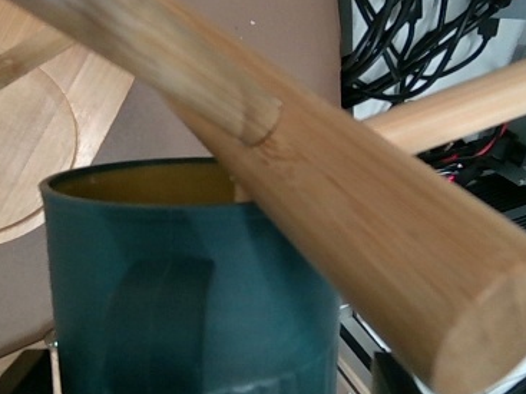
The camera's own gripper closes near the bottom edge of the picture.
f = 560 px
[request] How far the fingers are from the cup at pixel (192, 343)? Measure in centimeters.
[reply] 6 centimeters
